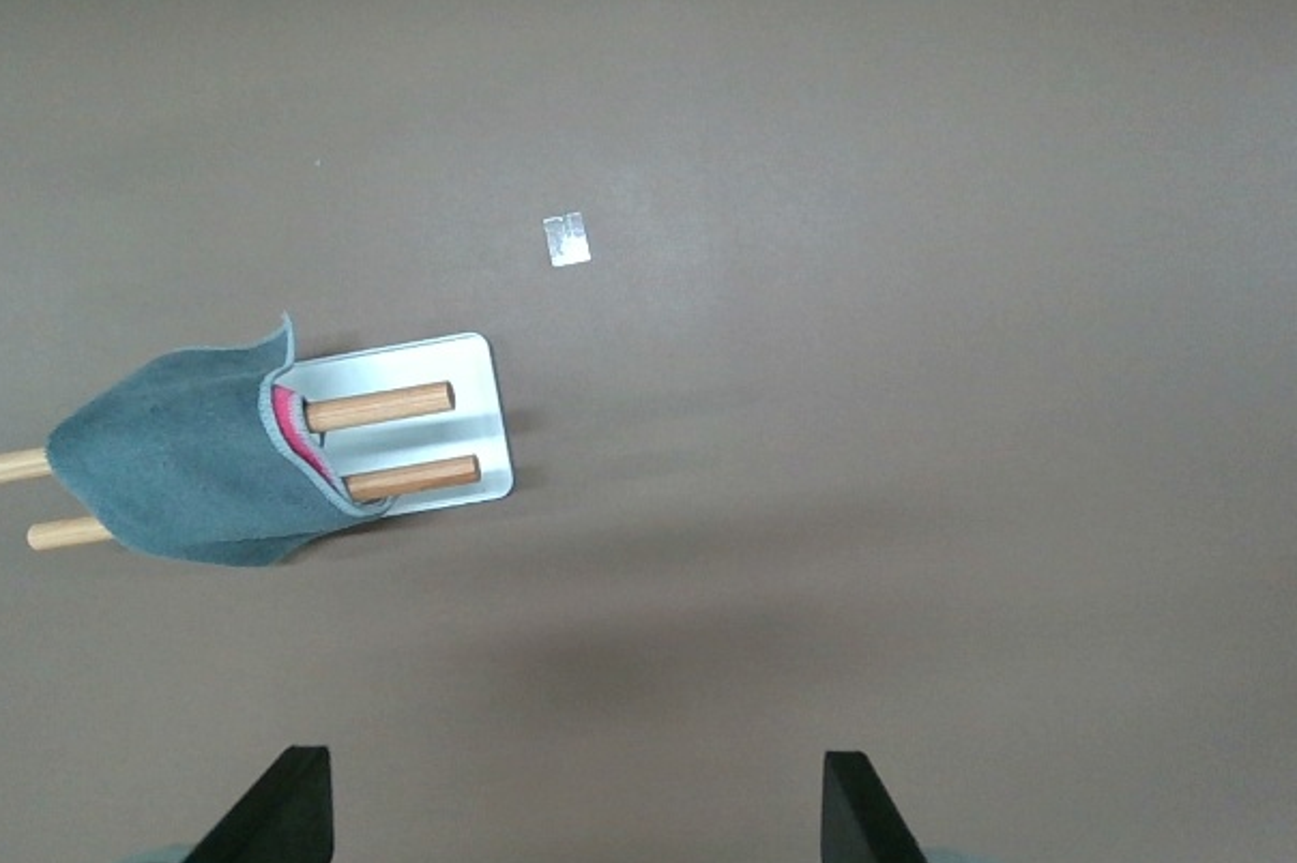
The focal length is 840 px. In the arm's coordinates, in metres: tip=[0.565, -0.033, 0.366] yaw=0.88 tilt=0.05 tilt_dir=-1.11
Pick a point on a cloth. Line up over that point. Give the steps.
Cloth: pixel (181, 458)
Going straight down, the gripper lands at: (630, 469)
Gap right in the image ~ -0.209 m
Gap up in the image ~ 0.033 m
Image right, in the arm's axes = (cos(yaw), sin(yaw)) = (cos(0.88), sin(0.88)) = (0.637, 0.771)
Image up, in the arm's axes = (-sin(yaw), cos(yaw)) = (-0.771, 0.637)
Move = gap right * image right + gap up * image up = -0.209 * (0.637, 0.771) + 0.033 * (-0.771, 0.637) = (-0.159, -0.140) m
Target = tip + move = (0.565, -0.033) + (-0.159, -0.140) = (0.406, -0.173) m
Distance to move = sqrt((-0.159)**2 + (-0.140)**2) = 0.212 m
Lined up before the move (within 0.02 m)? 0.212 >= 0.02, so no
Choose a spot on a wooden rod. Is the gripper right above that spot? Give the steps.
Wooden rod: pixel (353, 411)
Going straight down, the gripper lands at: (630, 469)
Gap right in the image ~ -0.129 m
Gap up in the image ~ 0.053 m
Image right, in the arm's axes = (cos(yaw), sin(yaw)) = (cos(0.88), sin(0.88)) = (0.637, 0.771)
Image up, in the arm's axes = (-sin(yaw), cos(yaw)) = (-0.771, 0.637)
Move = gap right * image right + gap up * image up = -0.129 * (0.637, 0.771) + 0.053 * (-0.771, 0.637) = (-0.123, -0.066) m
Target = tip + move = (0.565, -0.033) + (-0.123, -0.066) = (0.442, -0.099) m
Distance to move = sqrt((-0.123)**2 + (-0.066)**2) = 0.140 m
Lined up (within 0.02 m)? 0.140 >= 0.02, so no
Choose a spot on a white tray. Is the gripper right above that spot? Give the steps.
White tray: pixel (458, 357)
Going straight down, the gripper lands at: (630, 469)
Gap right in the image ~ -0.107 m
Gap up in the image ~ 0.075 m
Image right, in the arm's axes = (cos(yaw), sin(yaw)) = (cos(0.88), sin(0.88)) = (0.637, 0.771)
Image up, in the arm's axes = (-sin(yaw), cos(yaw)) = (-0.771, 0.637)
Move = gap right * image right + gap up * image up = -0.107 * (0.637, 0.771) + 0.075 * (-0.771, 0.637) = (-0.126, -0.035) m
Target = tip + move = (0.565, -0.033) + (-0.126, -0.035) = (0.439, -0.068) m
Distance to move = sqrt((-0.126)**2 + (-0.035)**2) = 0.131 m
Lined up (within 0.02 m)? 0.131 >= 0.02, so no
